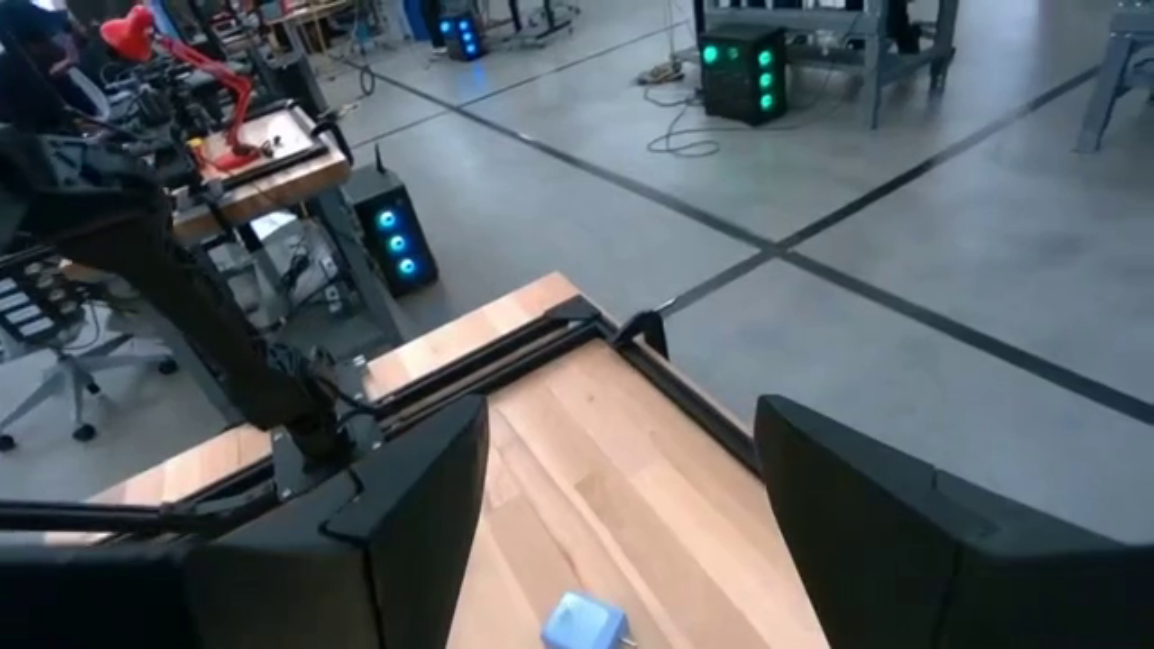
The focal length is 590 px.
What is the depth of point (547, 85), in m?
5.11
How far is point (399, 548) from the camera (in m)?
0.07
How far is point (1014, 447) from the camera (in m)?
1.46
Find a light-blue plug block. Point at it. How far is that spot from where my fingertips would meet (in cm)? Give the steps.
Where the fingertips would meet: pixel (630, 420), depth ≈ 10.9 cm
Light-blue plug block: pixel (586, 624), depth ≈ 45.7 cm
Forward = object depth − fingertip depth = 45.7 − 10.9 = 34.8 cm
Right of the fingertips ≈ 0.0 cm
Down from the fingertips ≈ 22.0 cm
Total distance = √(forward² + right² + down²) = √(34.8² + 0.0² + 22.0²) = 41.2 cm
